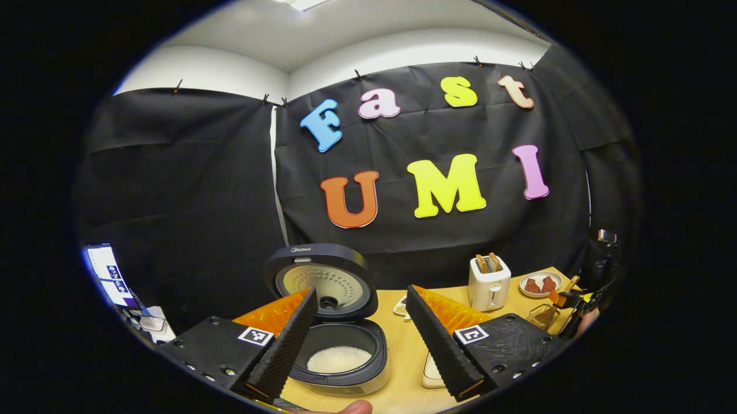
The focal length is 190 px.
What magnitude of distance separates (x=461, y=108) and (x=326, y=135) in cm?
73.0

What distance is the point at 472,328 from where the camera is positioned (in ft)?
0.210

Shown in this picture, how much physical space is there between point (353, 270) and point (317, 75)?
65.14 inches

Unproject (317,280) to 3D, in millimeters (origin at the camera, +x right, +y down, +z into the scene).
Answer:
(-93, 155, 316)

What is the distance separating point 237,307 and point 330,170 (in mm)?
972

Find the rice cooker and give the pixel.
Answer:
(339,348)

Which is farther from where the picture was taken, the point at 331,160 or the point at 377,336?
the point at 331,160

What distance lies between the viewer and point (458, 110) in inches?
28.54

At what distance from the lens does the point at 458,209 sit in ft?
2.408

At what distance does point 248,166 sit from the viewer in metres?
0.852

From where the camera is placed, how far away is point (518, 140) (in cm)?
62.7

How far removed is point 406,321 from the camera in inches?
18.86

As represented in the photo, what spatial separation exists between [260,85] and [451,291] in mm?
1899

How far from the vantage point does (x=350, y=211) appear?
0.898 metres

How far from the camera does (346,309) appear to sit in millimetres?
337

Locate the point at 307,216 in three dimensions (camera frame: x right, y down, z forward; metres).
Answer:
(-0.321, 0.056, 0.953)

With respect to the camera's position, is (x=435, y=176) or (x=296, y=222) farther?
(x=296, y=222)
